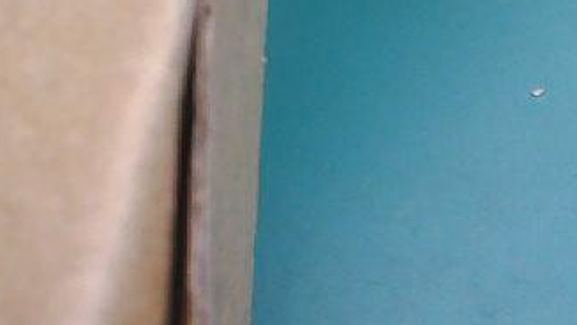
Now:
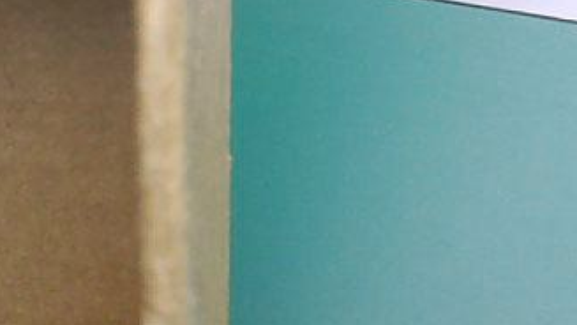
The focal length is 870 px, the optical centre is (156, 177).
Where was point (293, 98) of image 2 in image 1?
out of view
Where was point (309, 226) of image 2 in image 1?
out of view
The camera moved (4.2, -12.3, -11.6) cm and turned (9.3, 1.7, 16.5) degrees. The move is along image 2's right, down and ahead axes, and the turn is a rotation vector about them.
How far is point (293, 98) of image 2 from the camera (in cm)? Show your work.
Match in image 1: out of view, so can't triangulate
Depth ≈ 47.4 cm
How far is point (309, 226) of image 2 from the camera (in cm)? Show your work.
Match in image 1: out of view, so can't triangulate
Depth ≈ 43.8 cm
